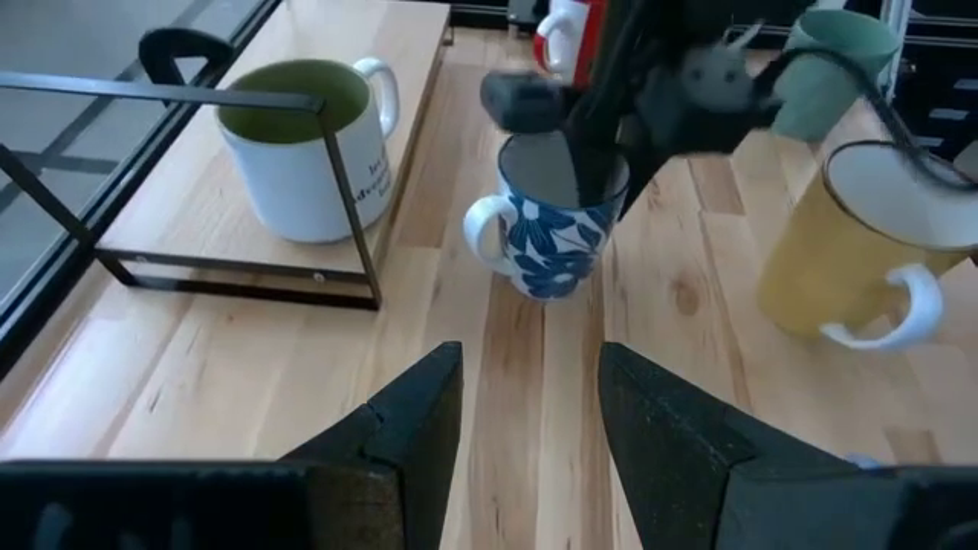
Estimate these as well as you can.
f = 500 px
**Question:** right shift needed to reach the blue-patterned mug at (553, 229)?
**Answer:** yes

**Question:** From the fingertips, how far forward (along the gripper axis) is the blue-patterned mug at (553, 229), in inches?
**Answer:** about 7.8in

